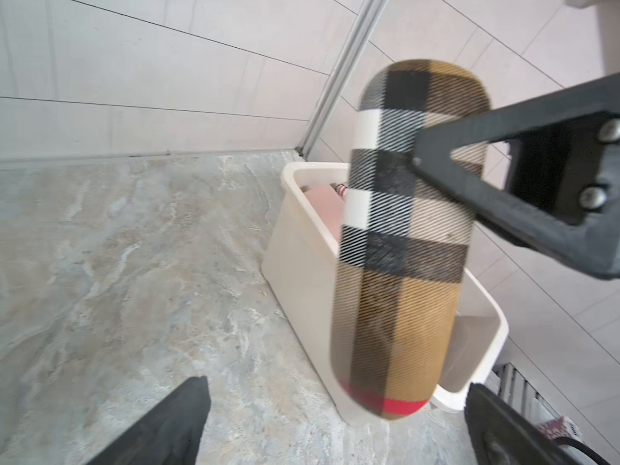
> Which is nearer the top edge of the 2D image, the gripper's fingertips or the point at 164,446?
the gripper's fingertips
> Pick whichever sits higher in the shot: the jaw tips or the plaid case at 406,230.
the plaid case at 406,230
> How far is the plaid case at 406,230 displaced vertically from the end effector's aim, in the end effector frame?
up: 0.035 metres
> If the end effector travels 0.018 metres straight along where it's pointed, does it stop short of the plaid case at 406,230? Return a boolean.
true
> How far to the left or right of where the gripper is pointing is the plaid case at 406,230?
right: 0.027 metres
